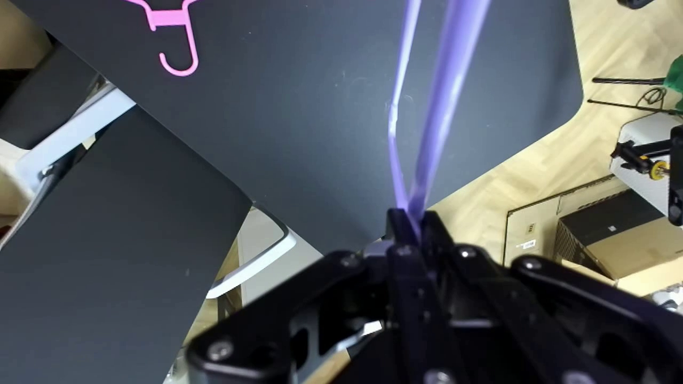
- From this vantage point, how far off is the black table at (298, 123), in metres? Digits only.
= 0.719
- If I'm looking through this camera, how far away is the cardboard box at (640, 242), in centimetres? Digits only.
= 218.0
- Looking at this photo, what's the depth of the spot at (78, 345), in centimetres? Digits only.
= 74.3
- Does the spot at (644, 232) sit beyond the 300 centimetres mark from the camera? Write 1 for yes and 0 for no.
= 0
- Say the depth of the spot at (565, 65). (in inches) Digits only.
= 31.1
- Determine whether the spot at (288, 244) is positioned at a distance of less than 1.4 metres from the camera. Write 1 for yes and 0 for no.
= 1
